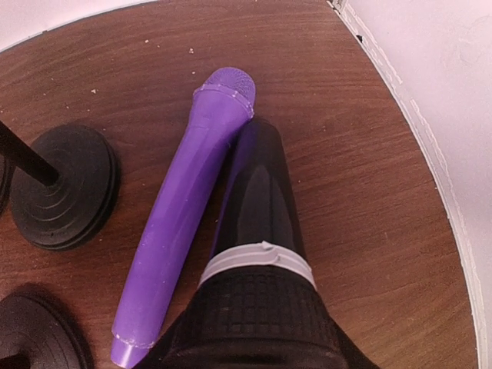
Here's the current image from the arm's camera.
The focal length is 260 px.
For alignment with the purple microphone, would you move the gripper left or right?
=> left
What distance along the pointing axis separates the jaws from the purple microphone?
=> roughly 0.121 m
